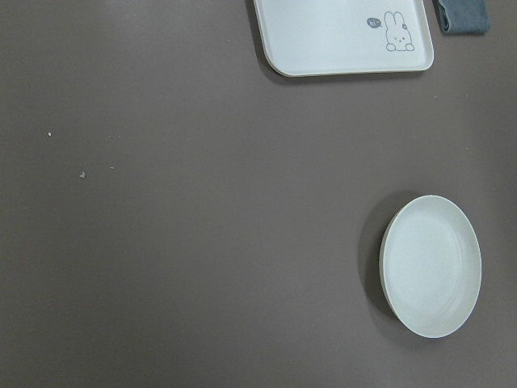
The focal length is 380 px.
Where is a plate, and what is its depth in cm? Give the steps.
Location: (430, 264)
Edge pixels: (430, 196), (430, 337)
Size in pixels = 337 - 196 = 141 px
True size ≈ 19.7 cm
Distance = focal length · true size / size in pixels = 380 · 19.7 / 141 = 53.1 cm
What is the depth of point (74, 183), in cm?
36.7
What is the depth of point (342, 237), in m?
0.50
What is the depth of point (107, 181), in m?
0.38
